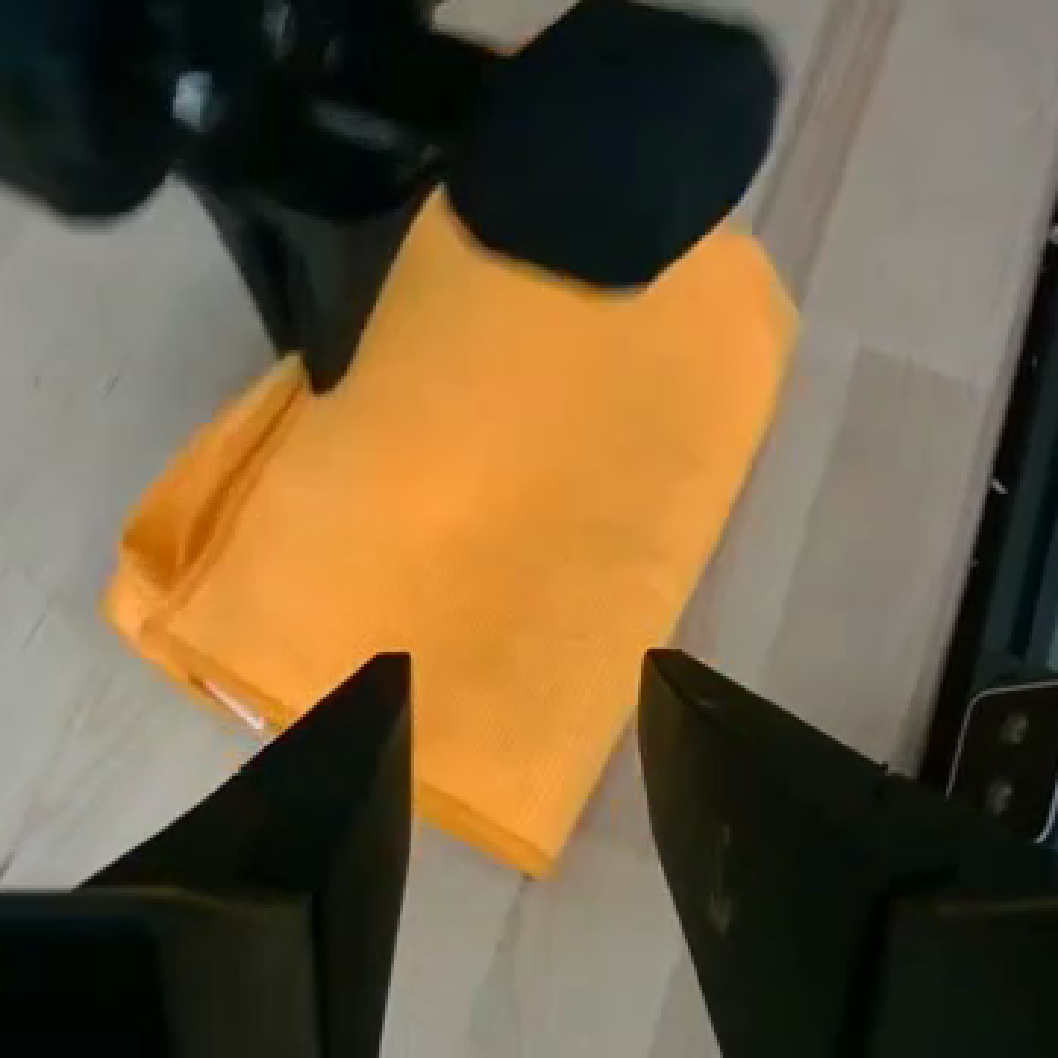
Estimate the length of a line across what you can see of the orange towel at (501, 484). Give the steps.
Real size ≈ 13.7 cm
Edges: (276, 370), (695, 583)
Apparent size = sqrt((695 - 276)^2 + (583 - 370)^2) = 470 px
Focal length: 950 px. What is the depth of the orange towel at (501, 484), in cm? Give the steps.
Depth = focal length * real size / apparent size = 950 * 13.7 / 470 = 27.7 cm
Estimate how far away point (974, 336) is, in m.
0.321
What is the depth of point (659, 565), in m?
0.282
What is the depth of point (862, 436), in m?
0.309
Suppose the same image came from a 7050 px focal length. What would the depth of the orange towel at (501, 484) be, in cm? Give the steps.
Depth = focal length * real size / apparent size = 7050 * 13.7 / 470 = 205.5 cm
